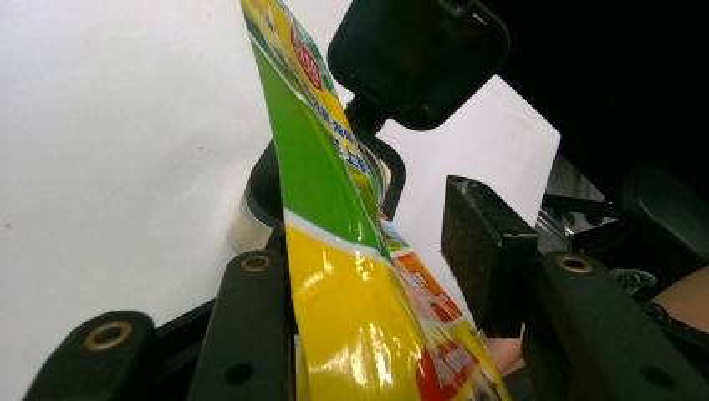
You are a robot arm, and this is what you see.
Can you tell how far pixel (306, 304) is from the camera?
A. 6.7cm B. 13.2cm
A.

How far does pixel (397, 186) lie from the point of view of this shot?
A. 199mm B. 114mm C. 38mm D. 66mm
A.

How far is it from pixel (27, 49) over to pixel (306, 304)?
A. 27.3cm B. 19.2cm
A.

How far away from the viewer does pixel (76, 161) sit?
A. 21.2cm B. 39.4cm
A.

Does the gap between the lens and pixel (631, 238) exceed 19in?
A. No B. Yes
A.

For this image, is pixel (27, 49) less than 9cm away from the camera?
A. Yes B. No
B.

